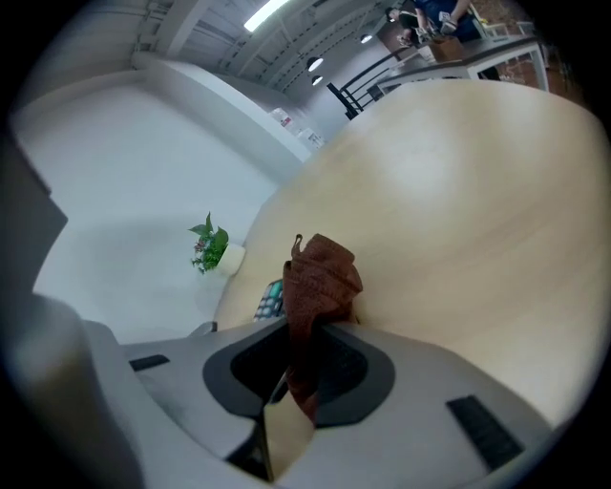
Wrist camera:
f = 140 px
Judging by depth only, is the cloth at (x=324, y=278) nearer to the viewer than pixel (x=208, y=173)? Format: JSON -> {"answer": true}
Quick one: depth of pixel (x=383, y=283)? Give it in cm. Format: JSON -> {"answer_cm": 11.9}
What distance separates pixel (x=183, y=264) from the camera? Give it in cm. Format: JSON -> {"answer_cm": 47.9}
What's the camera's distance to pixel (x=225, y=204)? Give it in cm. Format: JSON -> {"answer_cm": 74.4}
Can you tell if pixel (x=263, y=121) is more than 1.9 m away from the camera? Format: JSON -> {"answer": false}
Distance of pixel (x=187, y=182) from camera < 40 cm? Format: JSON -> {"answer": false}
